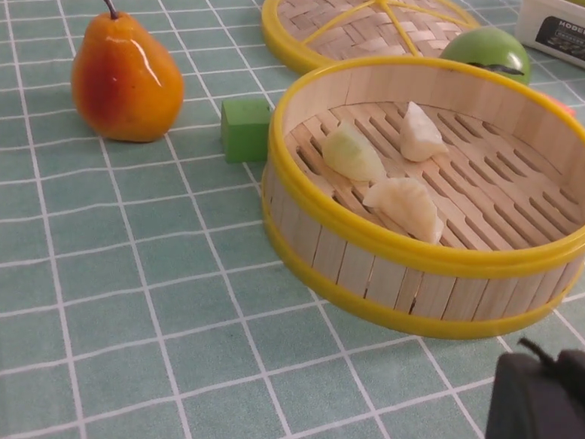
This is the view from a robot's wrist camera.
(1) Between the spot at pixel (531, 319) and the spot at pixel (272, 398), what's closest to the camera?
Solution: spot at pixel (272, 398)
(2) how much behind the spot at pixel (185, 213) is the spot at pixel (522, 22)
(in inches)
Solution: 9.1
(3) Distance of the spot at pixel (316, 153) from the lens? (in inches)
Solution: 19.0
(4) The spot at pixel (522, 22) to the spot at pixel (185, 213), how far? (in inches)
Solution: 17.0
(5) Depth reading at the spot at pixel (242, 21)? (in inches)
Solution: 27.6
